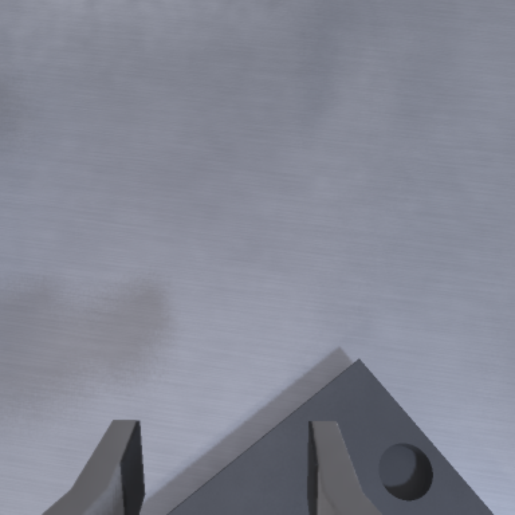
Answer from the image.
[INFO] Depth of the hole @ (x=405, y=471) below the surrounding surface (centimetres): 1.2
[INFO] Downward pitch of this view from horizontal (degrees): 66
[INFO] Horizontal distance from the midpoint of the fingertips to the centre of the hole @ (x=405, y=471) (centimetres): 7.5
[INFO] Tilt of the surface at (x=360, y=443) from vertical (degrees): 90
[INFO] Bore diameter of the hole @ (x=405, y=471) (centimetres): 2.4
